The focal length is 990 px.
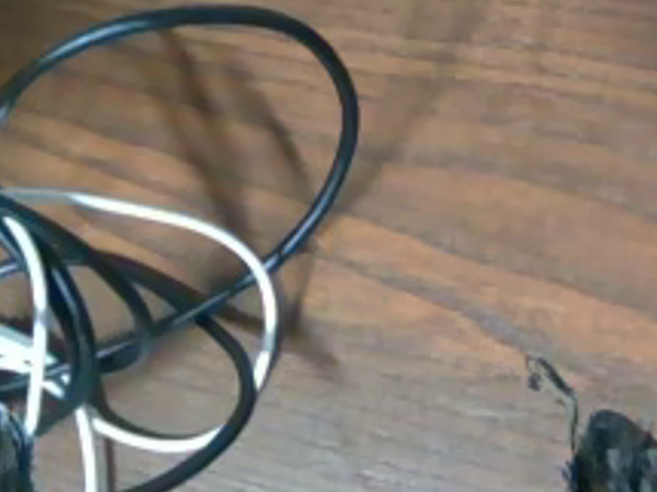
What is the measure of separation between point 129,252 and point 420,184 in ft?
0.310

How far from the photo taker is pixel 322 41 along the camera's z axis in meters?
0.300

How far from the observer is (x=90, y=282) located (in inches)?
12.39

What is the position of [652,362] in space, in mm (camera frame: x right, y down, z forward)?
(83, 29, 263)

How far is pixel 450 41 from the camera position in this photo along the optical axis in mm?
294

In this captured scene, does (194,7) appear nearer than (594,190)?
No

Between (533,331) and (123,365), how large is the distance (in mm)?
122

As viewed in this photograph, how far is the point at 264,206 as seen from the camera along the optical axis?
0.302 meters

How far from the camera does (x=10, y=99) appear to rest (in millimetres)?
325

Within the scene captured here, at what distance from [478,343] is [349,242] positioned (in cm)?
4.7

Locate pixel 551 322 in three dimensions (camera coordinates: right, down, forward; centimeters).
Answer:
(6.0, 2.0, 27.2)

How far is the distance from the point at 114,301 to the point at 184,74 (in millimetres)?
76

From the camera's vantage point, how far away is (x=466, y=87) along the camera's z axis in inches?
11.43

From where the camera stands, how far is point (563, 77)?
282 mm

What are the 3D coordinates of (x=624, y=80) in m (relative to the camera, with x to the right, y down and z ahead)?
(0.082, -0.046, 0.277)

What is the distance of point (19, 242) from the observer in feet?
0.889

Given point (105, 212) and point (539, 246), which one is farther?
point (105, 212)

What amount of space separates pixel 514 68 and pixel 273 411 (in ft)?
0.396

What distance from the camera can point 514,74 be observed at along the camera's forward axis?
28.7cm

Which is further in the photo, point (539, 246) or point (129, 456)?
point (129, 456)

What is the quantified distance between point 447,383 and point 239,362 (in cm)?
6.0

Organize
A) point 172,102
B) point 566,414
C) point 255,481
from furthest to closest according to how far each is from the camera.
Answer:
point 172,102 → point 255,481 → point 566,414

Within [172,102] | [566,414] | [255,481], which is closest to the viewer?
[566,414]
